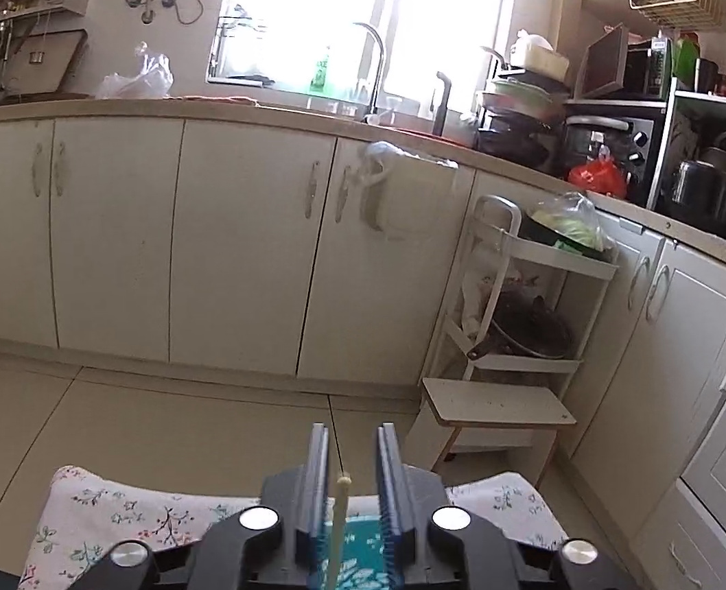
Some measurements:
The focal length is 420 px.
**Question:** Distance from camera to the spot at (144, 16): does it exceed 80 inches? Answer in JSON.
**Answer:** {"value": false}

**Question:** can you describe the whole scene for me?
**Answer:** it's a kitchen with white cabinets along the wall, a counter with a tap in front of a bright window, and pots and other kitchen stuff piled up on the right. a white shelf cart holding pans stands by the cabinets with a small step stool in front of it. in the foreground, a dark two-fingered gripper is over a patterned cloth.

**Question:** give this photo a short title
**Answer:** gripper facing a white kitchen

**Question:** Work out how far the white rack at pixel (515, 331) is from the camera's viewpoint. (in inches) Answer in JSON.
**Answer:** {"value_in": 41.3}

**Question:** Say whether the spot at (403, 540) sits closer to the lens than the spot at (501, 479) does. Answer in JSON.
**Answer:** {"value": true}

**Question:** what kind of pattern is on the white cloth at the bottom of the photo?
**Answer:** it has a floral print with little red flowers and green leaves.

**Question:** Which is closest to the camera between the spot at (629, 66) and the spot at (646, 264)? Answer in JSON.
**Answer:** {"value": "spot at (646, 264)"}

